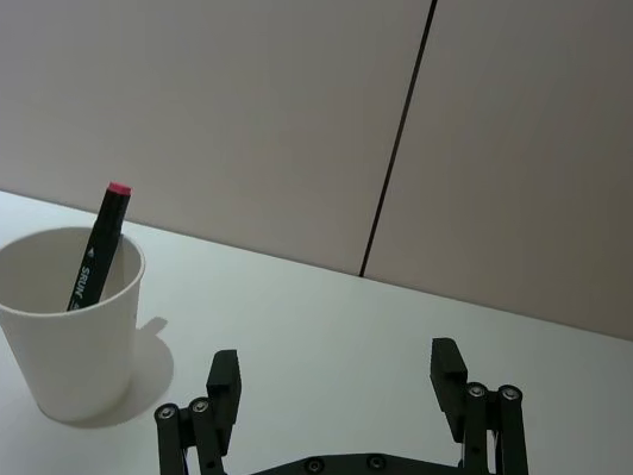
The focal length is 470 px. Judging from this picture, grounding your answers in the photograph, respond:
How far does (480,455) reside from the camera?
0.447ft

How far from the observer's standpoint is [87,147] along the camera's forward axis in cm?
49.2

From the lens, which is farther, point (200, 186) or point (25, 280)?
point (200, 186)

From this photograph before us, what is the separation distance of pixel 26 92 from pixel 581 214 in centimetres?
55.7

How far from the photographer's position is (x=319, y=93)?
1.366ft

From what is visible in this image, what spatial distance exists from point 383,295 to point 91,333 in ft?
0.986

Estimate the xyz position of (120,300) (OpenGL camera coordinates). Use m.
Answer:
(-0.118, -0.038, -0.286)

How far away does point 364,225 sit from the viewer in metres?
0.485

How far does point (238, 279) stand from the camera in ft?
1.584

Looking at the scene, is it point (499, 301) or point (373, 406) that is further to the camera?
point (499, 301)

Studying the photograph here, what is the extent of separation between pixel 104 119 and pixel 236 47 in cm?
16.5

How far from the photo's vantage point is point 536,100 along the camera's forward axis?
1.266 feet

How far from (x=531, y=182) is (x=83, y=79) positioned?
0.437m

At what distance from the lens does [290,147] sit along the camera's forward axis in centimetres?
45.1

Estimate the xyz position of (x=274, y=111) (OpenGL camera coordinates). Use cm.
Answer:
(-3.9, 11.8, -43.3)

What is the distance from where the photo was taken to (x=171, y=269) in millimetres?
478

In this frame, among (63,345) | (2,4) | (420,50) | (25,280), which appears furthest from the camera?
(2,4)

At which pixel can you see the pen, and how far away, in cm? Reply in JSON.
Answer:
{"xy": [98, 247], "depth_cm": 30.9}
